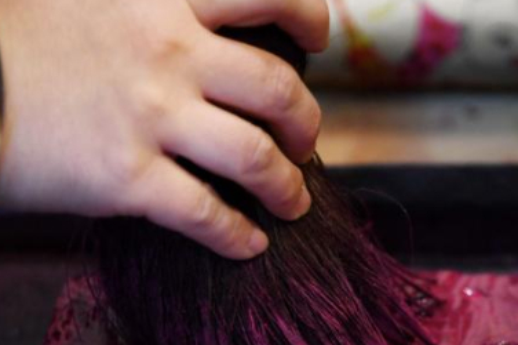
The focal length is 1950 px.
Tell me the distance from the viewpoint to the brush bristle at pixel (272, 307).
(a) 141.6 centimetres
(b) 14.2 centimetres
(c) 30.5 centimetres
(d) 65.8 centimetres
d

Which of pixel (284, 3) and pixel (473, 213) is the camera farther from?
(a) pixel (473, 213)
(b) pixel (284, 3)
a

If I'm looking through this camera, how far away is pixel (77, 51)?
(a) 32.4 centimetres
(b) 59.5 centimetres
b

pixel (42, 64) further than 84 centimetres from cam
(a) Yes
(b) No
b

